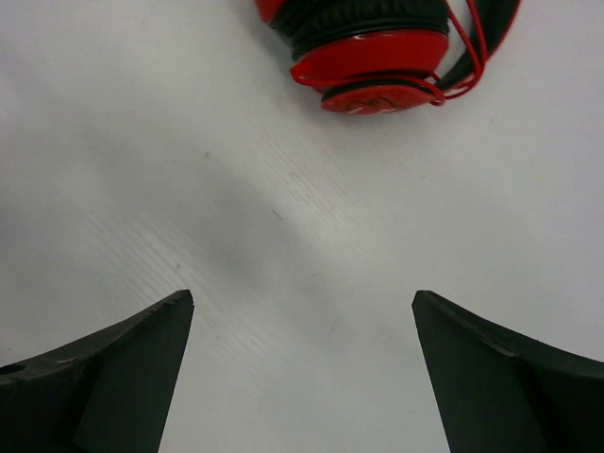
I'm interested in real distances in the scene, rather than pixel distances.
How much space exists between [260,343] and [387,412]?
0.400ft

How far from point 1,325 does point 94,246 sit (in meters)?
0.079

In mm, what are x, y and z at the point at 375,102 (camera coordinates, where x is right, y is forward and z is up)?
(37, 202, 69)

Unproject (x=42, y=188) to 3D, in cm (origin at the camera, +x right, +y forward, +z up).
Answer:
(-16.8, 23.3, 2.6)

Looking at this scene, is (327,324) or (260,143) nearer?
(260,143)

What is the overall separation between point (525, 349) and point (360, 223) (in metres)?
0.190

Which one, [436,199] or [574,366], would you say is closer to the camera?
[574,366]

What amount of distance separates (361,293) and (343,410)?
0.096m

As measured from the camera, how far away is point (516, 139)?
285 mm

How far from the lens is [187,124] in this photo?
24.3cm

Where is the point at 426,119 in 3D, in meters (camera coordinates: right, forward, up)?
(0.087, 0.271, 0.080)

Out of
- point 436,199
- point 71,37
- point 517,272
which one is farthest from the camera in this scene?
point 517,272

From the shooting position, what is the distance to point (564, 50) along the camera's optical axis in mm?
282

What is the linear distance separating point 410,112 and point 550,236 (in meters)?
0.159

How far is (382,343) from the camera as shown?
11.43 inches

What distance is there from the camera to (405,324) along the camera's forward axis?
0.291 m

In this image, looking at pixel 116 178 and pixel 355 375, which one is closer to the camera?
pixel 116 178

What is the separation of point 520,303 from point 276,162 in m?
0.232

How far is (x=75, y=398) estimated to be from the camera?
0.075m

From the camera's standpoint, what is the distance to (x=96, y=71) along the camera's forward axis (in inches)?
9.03

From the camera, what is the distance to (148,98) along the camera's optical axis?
9.32 inches

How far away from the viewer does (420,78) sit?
7.85 inches

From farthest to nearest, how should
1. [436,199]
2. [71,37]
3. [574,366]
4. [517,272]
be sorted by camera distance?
[517,272]
[436,199]
[71,37]
[574,366]
